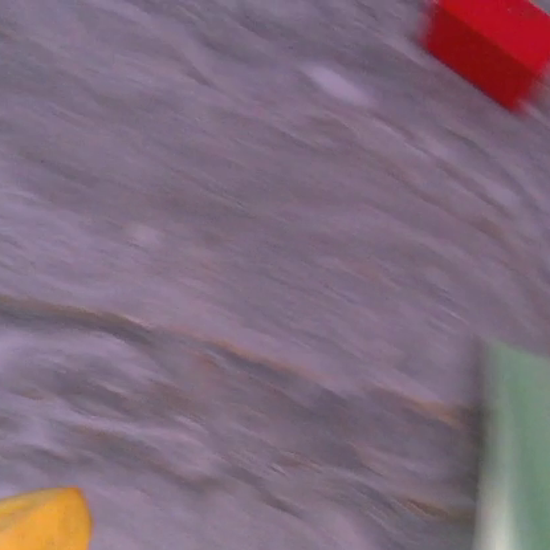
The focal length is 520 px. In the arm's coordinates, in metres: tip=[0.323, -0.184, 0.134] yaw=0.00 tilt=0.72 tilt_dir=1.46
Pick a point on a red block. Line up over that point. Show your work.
Red block: pixel (501, 45)
Where the gripper would land: (319, 486)
Gap right in the picture ~ 0.076 m
Gap up in the picture ~ 0.183 m
Picture right, in the arm's axes = (cos(yaw), sin(yaw)) = (cos(0.00), sin(0.00)) = (1.000, 0.000)
Picture up, in the arm's axes = (-sin(yaw), cos(yaw)) = (0.000, 1.000)
Move = gap right * picture right + gap up * picture up = 0.076 * (1.000, 0.000) + 0.183 * (0.000, 1.000) = (0.076, 0.183) m
New position = tip + move = (0.323, -0.184) + (0.076, 0.183) = (0.399, -0.001) m
Distance to move = sqrt(0.076**2 + 0.183**2) = 0.198 m
Lined up before moving (within 0.02 m)? 0.198 >= 0.02, so no
